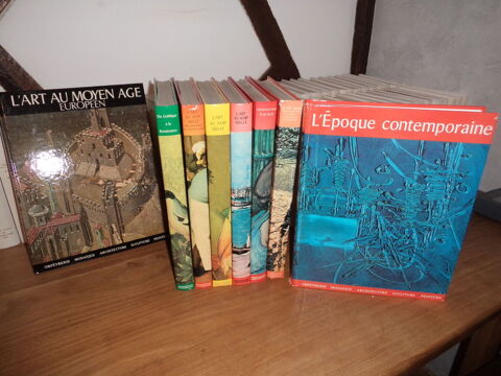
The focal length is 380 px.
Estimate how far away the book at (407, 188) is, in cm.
56.0
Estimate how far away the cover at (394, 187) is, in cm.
56.0
